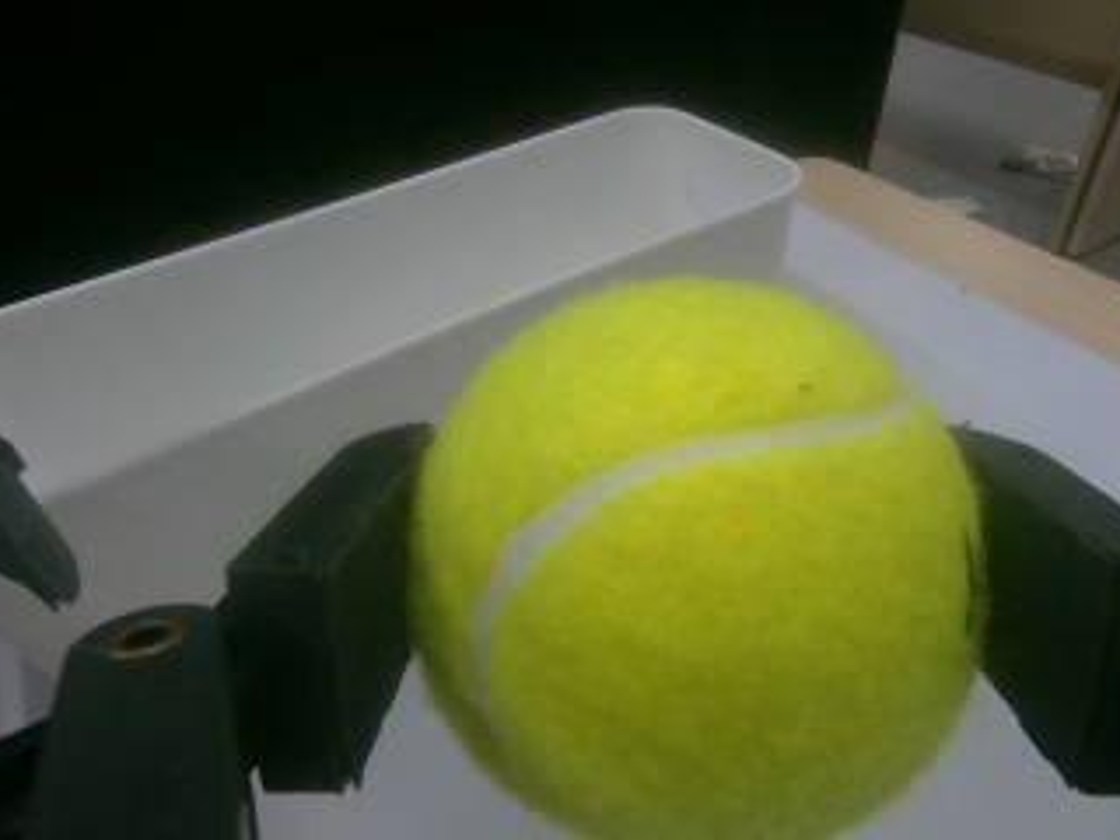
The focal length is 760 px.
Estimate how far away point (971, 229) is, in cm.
46.8
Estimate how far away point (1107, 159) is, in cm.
147.3
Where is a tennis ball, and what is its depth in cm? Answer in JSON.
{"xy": [694, 621], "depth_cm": 6.9}
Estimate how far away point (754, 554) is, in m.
0.069
